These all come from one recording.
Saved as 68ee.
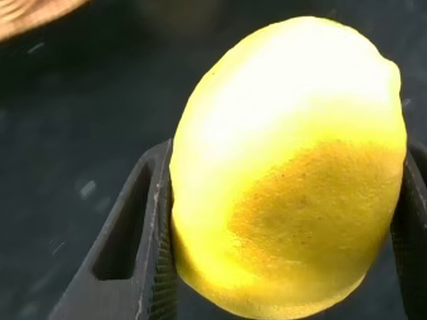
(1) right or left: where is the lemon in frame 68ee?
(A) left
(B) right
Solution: B
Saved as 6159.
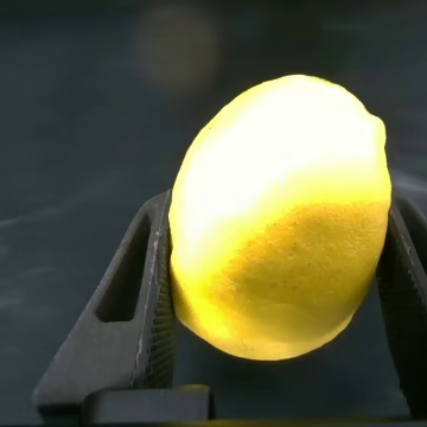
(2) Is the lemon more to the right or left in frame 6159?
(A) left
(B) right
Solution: B
